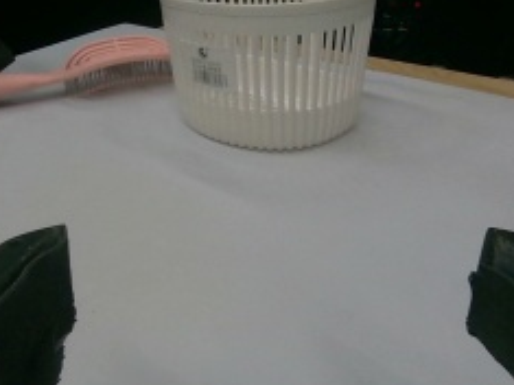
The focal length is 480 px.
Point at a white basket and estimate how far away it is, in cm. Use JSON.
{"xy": [265, 27], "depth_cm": 28.8}
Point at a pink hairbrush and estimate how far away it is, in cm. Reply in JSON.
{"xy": [125, 60], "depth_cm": 46.6}
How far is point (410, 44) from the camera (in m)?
1.872
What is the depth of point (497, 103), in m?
0.388
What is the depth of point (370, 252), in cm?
25.0
